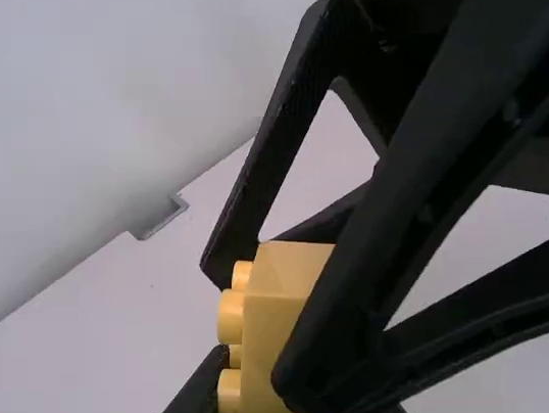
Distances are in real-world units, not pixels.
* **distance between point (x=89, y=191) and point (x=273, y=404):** 405 mm
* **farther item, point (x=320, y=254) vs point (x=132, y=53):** Point (x=132, y=53)
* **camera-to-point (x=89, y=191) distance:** 415 mm
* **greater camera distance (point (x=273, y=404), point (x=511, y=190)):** Point (x=511, y=190)
